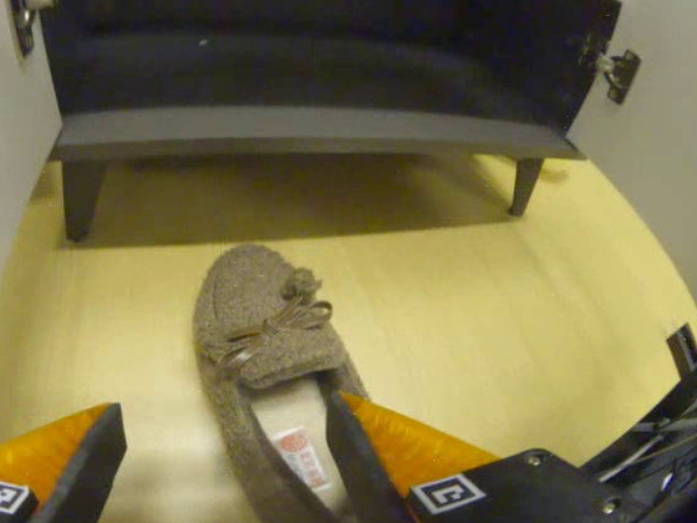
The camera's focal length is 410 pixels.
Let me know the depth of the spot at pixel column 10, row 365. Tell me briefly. The distance between the lens and the spot at pixel column 10, row 365 is 7.5 inches.
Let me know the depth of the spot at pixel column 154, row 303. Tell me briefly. The distance between the lens and the spot at pixel column 154, row 303 is 10.2 inches.
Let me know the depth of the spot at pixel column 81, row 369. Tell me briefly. The distance between the lens and the spot at pixel column 81, row 369 is 8.3 inches.
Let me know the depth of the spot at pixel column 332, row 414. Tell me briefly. The distance between the lens and the spot at pixel column 332, row 414 is 6.0 inches.
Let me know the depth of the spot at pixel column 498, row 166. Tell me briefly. The distance between the lens and the spot at pixel column 498, row 166 is 19.3 inches.
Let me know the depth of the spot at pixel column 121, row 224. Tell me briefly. The distance between the lens and the spot at pixel column 121, row 224 is 11.5 inches.
